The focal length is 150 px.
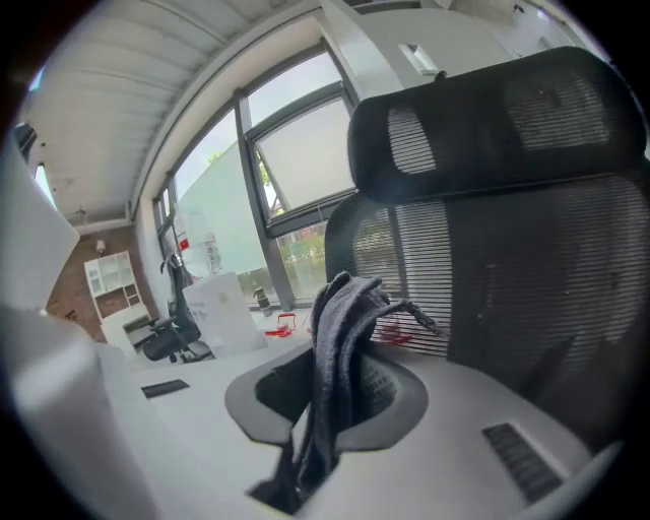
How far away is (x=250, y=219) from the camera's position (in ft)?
4.088

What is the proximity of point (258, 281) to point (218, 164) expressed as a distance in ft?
4.245

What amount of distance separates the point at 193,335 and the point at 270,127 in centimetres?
196.9

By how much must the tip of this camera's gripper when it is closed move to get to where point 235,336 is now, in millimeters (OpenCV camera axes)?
(-622, 448, 775)

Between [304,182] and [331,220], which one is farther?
[304,182]

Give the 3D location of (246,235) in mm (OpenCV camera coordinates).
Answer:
(-758, -246, 1304)

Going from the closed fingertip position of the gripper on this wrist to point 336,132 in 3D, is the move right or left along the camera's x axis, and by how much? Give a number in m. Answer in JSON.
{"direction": "right", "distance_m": 0.062}

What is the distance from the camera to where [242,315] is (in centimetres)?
97.3

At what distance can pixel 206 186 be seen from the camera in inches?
53.13

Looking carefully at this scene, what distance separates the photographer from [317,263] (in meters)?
1.208

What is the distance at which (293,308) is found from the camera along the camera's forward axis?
1315mm

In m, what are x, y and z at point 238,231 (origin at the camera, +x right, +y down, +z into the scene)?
(-0.863, -0.293, 1.328)

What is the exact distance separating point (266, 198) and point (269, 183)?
135 mm

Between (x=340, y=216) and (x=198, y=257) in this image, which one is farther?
(x=198, y=257)

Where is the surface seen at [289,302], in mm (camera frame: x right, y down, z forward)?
(-343, 354, 1309)

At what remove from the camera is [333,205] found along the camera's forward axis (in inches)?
38.24

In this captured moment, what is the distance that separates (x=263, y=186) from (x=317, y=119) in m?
0.688

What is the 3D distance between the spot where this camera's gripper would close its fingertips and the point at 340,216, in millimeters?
190

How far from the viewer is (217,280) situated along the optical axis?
83.9 cm

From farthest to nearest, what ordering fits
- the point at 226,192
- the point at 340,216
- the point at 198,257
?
the point at 226,192, the point at 198,257, the point at 340,216

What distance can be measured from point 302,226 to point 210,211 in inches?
46.47

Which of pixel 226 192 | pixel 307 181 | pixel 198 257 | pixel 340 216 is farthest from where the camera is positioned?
pixel 226 192

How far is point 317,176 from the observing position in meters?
1.064

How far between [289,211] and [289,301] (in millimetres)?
751

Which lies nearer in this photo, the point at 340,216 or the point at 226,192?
the point at 340,216

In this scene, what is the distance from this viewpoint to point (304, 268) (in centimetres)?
125.8

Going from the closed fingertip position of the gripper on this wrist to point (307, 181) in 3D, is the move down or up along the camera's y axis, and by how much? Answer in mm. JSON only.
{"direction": "up", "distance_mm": 670}
